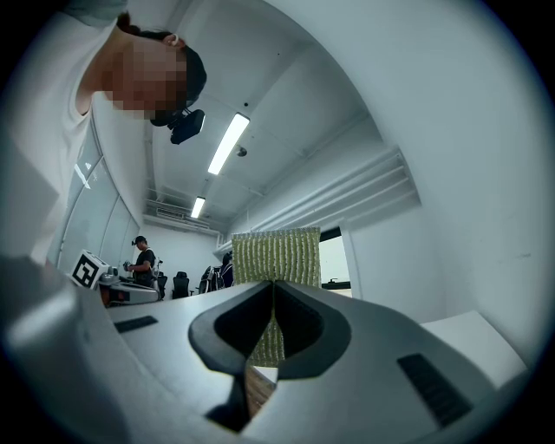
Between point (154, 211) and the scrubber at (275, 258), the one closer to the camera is the scrubber at (275, 258).
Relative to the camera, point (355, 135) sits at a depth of 1.63 metres.
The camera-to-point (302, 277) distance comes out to 0.11 metres.
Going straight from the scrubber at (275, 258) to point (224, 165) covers 3.02 metres.
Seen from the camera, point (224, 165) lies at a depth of 2.64 metres.
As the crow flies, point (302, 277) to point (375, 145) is 2.08 metres.
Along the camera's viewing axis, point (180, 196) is 3.52 metres out.
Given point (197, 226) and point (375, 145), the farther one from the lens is point (197, 226).
